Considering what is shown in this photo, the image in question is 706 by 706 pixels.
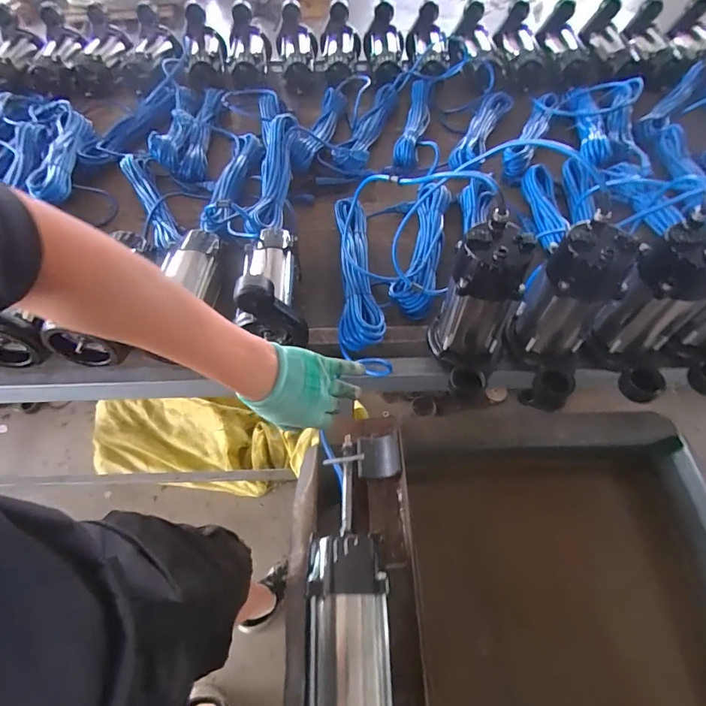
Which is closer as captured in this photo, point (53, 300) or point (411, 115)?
point (53, 300)

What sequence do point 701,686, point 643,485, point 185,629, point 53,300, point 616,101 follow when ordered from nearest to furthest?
1. point 53,300
2. point 185,629
3. point 701,686
4. point 643,485
5. point 616,101

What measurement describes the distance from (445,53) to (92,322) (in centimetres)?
114.5

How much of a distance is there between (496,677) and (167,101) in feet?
4.626

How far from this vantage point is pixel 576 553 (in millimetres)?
715

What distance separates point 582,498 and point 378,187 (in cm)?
73.7

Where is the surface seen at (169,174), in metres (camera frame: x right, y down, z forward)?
(-0.409, -0.398, 0.936)

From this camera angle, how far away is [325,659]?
1.346ft

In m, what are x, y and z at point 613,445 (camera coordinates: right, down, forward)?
(0.402, 0.142, 0.649)

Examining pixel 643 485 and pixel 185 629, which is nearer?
pixel 185 629

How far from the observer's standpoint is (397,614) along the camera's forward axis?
50.3 cm

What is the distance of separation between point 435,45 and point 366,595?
1.214 metres

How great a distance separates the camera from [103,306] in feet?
1.150

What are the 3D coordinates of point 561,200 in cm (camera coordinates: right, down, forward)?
(47.1, -34.3, 94.8)

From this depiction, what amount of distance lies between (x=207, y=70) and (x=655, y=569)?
4.778 feet

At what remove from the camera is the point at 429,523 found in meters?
0.787

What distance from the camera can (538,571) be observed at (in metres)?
0.723

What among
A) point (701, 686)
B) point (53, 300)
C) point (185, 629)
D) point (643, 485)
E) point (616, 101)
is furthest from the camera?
point (616, 101)

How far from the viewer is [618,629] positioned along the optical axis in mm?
647

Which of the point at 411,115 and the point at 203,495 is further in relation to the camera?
the point at 203,495

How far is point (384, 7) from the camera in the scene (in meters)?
1.098

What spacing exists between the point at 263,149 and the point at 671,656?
1.161m

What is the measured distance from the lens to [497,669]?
2.193 ft
